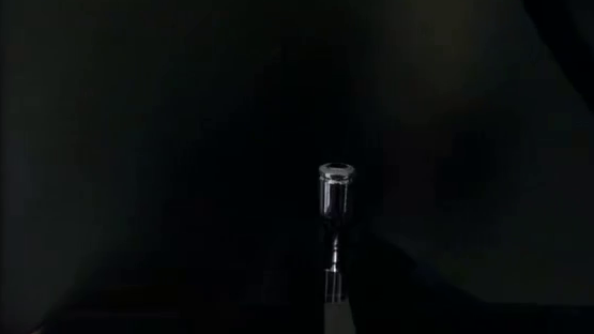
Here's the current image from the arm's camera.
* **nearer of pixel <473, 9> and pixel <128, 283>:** Pixel <473, 9>
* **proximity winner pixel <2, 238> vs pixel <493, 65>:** Pixel <493, 65>
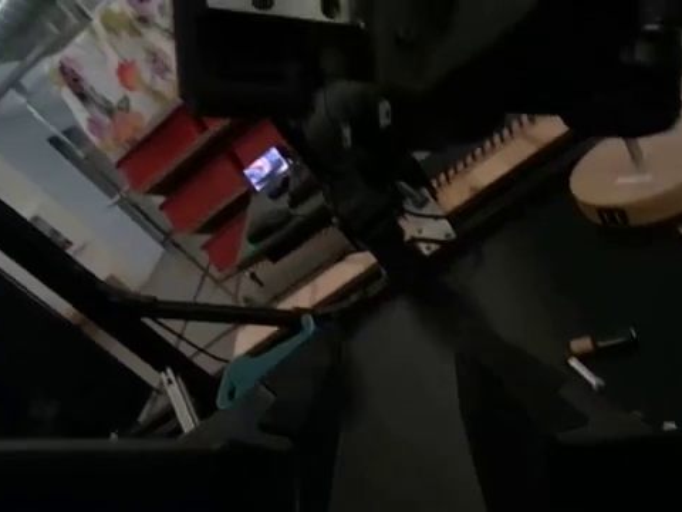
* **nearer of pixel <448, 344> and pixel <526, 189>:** Pixel <448, 344>
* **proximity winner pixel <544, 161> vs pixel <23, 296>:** Pixel <544, 161>
